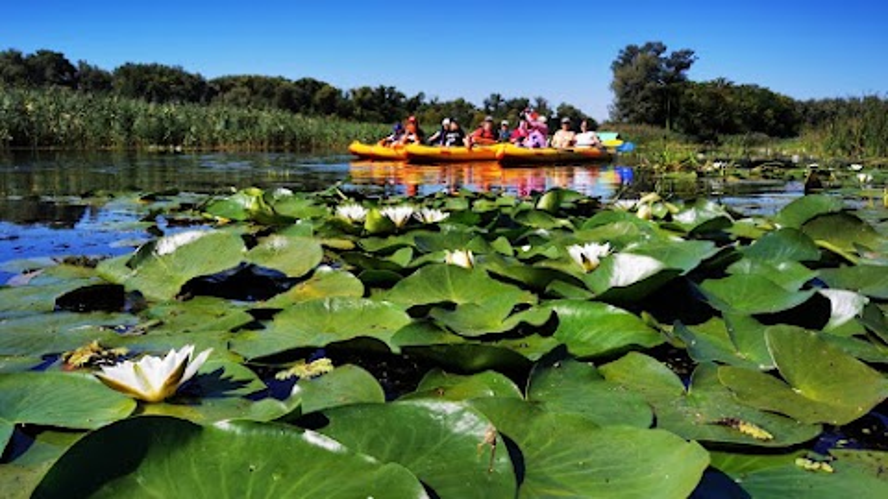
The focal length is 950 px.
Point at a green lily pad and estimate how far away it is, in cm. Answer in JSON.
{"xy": [703, 405], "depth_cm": 103.9}
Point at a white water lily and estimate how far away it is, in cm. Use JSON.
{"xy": [154, 374], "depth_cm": 101.3}
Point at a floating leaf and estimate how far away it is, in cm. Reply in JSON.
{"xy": [322, 326], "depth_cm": 115.4}
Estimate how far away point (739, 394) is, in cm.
104.3
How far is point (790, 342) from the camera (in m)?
1.07
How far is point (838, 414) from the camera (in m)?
1.03
